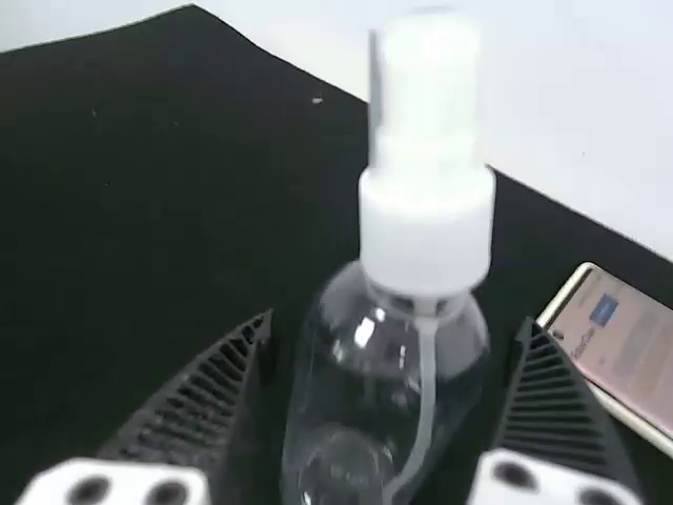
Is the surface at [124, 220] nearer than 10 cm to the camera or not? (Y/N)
N
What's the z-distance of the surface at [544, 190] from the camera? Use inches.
12.8 in
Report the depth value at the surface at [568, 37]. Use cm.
28.8 cm
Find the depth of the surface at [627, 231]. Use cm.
30.5 cm
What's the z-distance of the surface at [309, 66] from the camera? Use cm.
39.9 cm
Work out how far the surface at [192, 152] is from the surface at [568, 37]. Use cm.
23.5 cm
